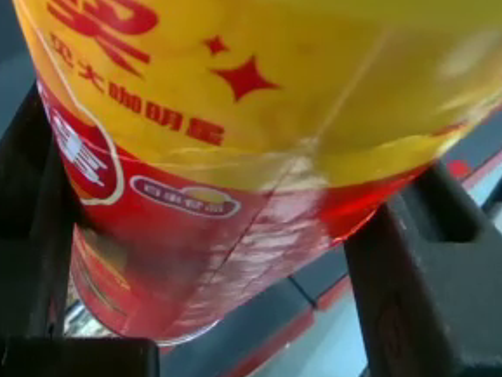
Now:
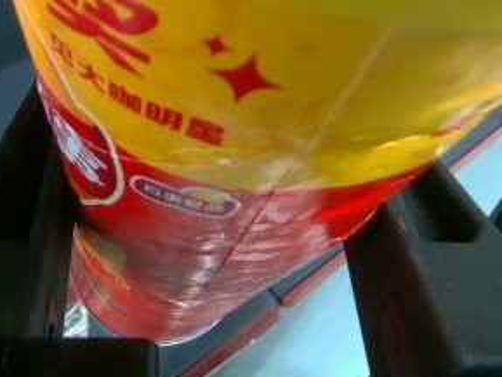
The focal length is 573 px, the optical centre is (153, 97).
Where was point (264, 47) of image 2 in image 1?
on the gripper
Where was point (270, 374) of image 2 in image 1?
out of view
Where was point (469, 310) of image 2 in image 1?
on the gripper
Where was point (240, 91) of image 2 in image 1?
on the gripper
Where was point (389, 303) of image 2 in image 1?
on the gripper
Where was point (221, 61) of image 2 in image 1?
on the gripper
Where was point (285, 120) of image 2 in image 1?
on the gripper
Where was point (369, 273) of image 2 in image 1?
on the gripper
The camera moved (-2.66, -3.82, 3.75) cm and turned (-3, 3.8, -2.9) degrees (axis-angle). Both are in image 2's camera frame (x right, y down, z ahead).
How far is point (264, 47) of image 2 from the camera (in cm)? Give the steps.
Match in image 1: it moves with the camera, so can't triangulate
Depth by eye ≈ 4.5 cm
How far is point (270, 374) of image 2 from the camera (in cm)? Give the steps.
Match in image 1: out of view, so can't triangulate
Depth by eye ≈ 107.3 cm
